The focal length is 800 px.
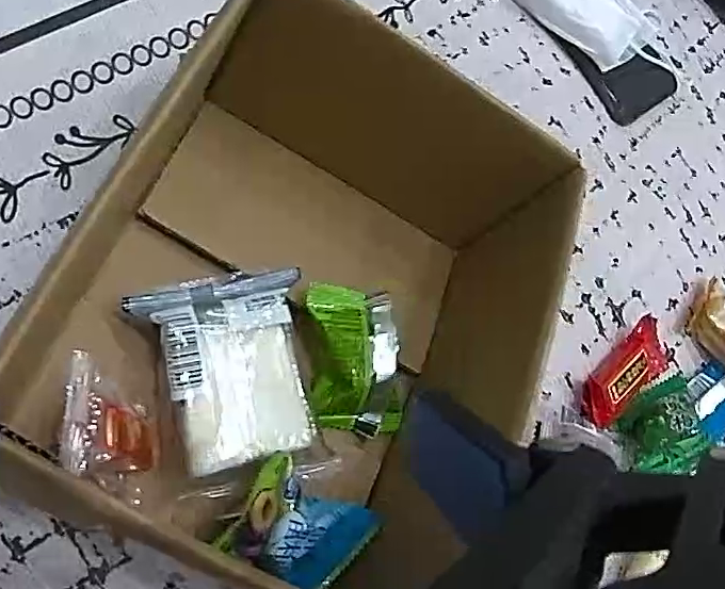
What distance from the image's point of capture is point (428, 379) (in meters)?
0.332

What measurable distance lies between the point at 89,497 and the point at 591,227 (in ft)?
1.062

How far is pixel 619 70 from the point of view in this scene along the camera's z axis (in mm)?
478

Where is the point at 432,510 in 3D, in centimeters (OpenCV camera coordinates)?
(2.6, 7.5, 27.0)

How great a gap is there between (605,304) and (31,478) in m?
0.318

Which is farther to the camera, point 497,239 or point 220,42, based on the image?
point 497,239

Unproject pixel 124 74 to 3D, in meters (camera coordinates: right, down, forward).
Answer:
(-0.103, -0.096, 0.326)

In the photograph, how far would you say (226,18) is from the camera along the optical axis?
0.255 metres

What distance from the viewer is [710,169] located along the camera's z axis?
0.505 metres

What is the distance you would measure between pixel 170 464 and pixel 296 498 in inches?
1.92

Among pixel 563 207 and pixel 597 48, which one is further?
pixel 597 48

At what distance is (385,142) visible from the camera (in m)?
0.331

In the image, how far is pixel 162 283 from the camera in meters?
0.305

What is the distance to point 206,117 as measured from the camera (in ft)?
1.106

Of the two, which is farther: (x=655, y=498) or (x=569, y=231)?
(x=569, y=231)

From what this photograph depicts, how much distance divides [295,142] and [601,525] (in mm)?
277

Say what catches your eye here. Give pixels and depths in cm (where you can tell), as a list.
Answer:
- green wrapper (354, 356): 30.9 cm
- orange-filled clear packet (103, 425)
- cardboard box (301, 249): 33.8 cm
- blue pack (317, 542): 27.7 cm
- large clear white packet (242, 382)

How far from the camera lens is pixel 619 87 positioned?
0.475 metres
